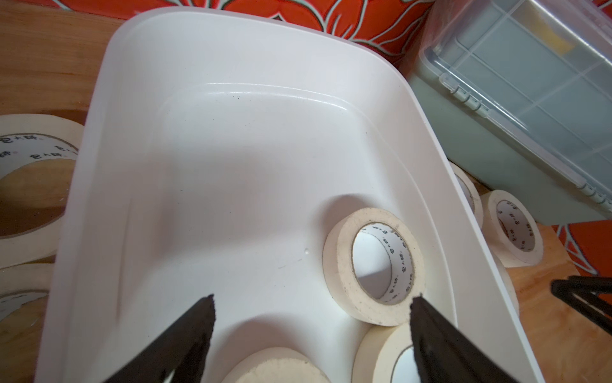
How far should the jaws open to grab the art tape roll at (387, 310), in cm? Approx. 11.9 cm
Work out how far the art tape roll at (387, 310) is from the camera's viewpoint. (in cm) Approx. 21.5 cm
